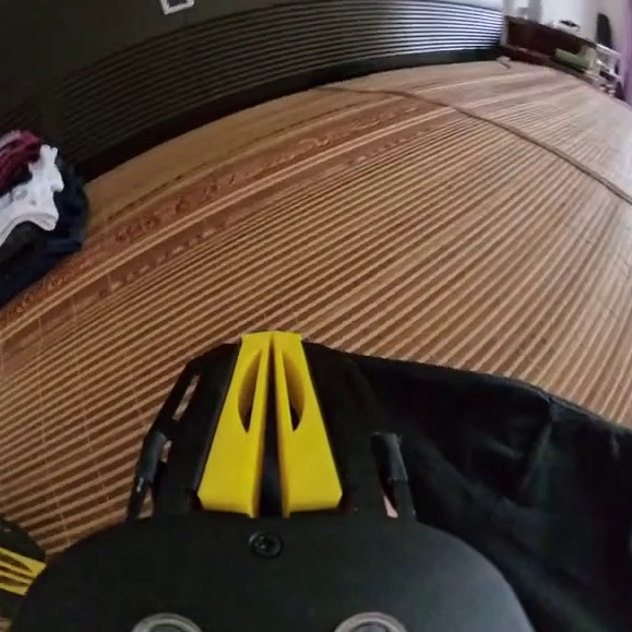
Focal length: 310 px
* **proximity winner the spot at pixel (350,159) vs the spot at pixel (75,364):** spot at pixel (75,364)
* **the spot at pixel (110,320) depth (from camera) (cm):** 33
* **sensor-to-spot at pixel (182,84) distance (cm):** 69
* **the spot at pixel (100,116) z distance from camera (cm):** 62
